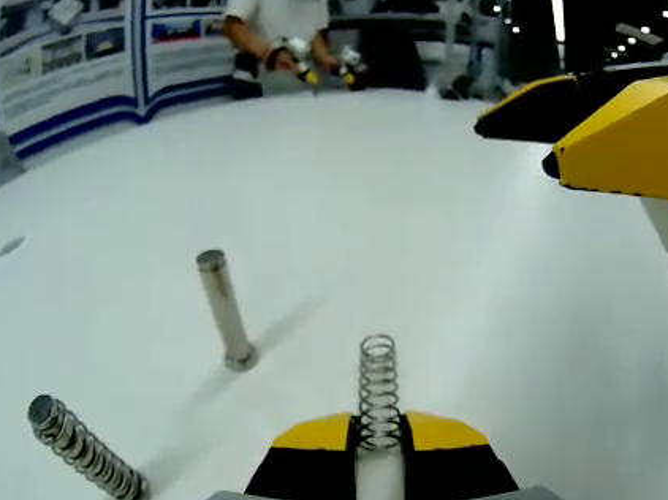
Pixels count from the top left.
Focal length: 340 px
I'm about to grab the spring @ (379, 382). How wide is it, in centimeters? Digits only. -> 1.7
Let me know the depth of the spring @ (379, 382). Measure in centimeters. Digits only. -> 14.1
